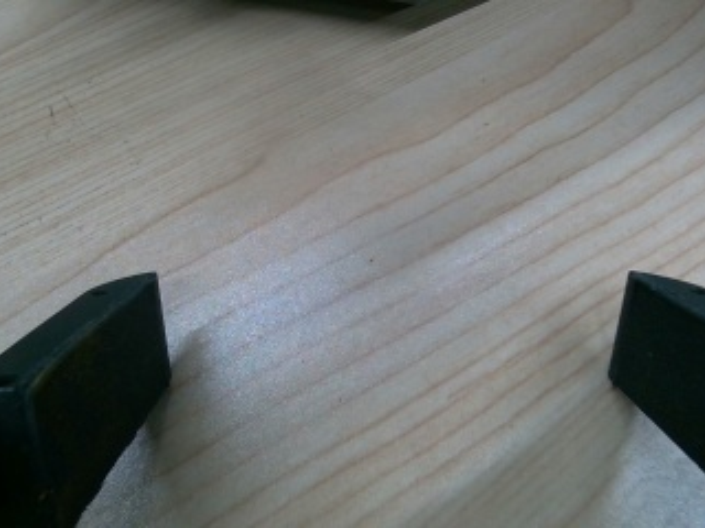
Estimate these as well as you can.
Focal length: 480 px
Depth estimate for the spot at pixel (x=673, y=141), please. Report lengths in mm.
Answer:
~157 millimetres.
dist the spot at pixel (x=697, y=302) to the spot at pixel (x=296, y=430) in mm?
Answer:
~86 millimetres.
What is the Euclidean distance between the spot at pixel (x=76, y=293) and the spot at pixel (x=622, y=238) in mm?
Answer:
~155 millimetres.
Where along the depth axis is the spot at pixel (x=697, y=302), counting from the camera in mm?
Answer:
~81 millimetres.
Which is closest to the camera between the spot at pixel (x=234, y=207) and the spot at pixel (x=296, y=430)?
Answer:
The spot at pixel (x=296, y=430).
